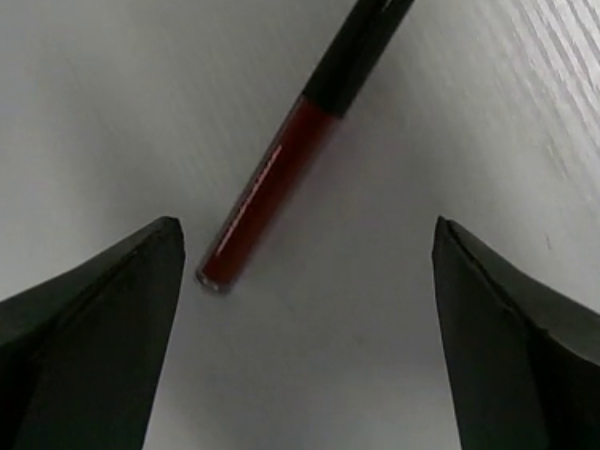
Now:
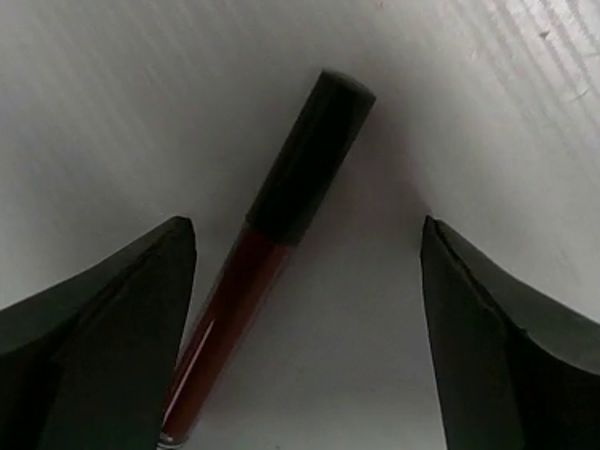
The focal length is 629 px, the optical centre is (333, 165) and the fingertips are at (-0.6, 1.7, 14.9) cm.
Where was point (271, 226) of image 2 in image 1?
[321, 99]
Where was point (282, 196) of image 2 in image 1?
[329, 73]
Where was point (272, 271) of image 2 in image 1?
[320, 138]
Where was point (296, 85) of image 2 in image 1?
out of view
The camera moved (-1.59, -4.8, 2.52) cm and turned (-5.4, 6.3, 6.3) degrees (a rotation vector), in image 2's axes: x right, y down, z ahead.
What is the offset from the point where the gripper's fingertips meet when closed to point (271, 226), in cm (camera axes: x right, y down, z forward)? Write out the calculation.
In image 1: (321, 99)
Lens distortion: small
Without the rotation = (321, 99) rotated by (5.4, -6.3, -6.3) degrees = (240, 43)
Disparity in y = 43 − 226 = -183 px
Pixels from centre = 43 − 165 = -122 px
Depth = (focal length × move down − pixels from centre × move ahead) / disparity = (629 × (-4.8) − (-122) × 2.52) / (-183) = (-3019.2 − (-307.44)) / (-183) = -2711.76 / (-183) = 14.8 cm
Right of the camera = (x − centre x) × depth / focal length = (271 − 333) × 14.8 / 629 = -1.5 cm
Down from the camera = (y − centre y) × depth / focal length = (226 − 165) × 14.8 / 629 = 1.4 cm
From the fingertips = (right, down, depth) − fingertips = (-1.5, 1.4, 14.8) − (-0.6, 1.7, 14.9) = (-0.9, -0.3, -0.1) cm
Between the fingers? yes
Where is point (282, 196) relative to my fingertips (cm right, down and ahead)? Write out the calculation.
In image 1: (329, 73)
Lens distortion: small
Without the rotation = (329, 73) rotated by (5.4, -6.3, -6.3) degrees = (245, 15)
Disparity in y = 15 − 196 = -181 px
Pixels from centre = 15 − 165 = -150 px
Depth = (focal length × move down − pixels from centre × move ahead) / disparity = (629 × (-4.8) − (-150) × 2.52) / (-181) = (-3019.2 − (-378)) / (-181) = -2641.2 / (-181) = 14.6 cm
Right of the camera = (x − centre x) × depth / focal length = (282 − 333) × 14.6 / 629 = -1.2 cm
Down from the camera = (y − centre y) × depth / focal length = (196 − 165) × 14.6 / 629 = 0.7 cm
From the fingertips = (right, down, depth) − fingertips = (-1.2, 0.7, 14.6) − (-0.6, 1.7, 14.9) = (-0.6, -1.0, -0.3) cm
Between the fingers? maybe
